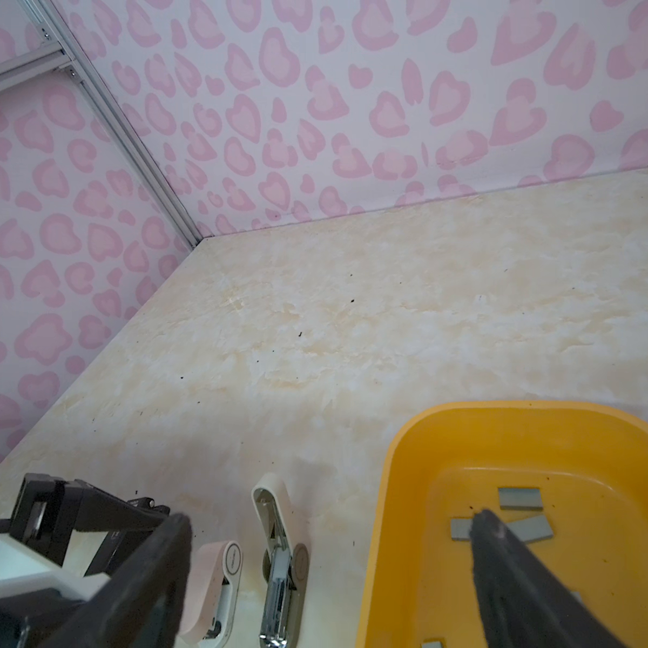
the staples offset from gripper (L/R) (cm; use signs: + is left) = -14
the yellow tray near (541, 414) offset from gripper (L/R) (cm; count left as positive) = -14
fingertip plane to the staples (cm) = 11
